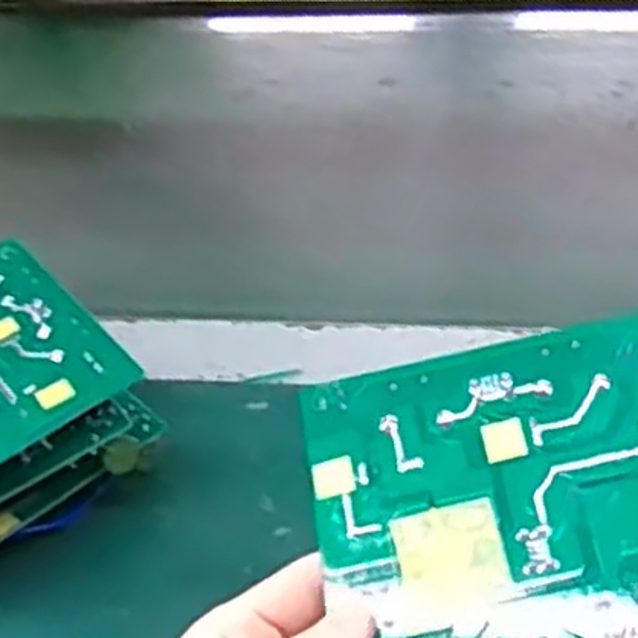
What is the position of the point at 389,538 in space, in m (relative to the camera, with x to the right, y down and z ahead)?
(0.021, 0.065, 0.293)

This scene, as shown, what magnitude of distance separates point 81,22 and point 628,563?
0.782m

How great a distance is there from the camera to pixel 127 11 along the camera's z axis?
911 mm

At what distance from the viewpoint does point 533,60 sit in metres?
0.746

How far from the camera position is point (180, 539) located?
44.5 cm

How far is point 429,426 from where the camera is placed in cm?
31.0

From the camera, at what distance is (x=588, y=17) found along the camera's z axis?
0.793m

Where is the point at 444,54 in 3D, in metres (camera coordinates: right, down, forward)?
(0.097, -0.201, 0.760)

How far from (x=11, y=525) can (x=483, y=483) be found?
23.3cm

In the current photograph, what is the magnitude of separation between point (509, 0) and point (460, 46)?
10.0cm

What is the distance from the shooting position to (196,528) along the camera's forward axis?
448 millimetres

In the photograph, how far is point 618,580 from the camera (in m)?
0.270

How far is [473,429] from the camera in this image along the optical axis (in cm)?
30.5

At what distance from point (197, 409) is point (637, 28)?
0.490 metres

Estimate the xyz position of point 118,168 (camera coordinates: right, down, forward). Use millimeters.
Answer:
(-139, -105, 730)

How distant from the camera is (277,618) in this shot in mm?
288

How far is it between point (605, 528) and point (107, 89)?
736 mm
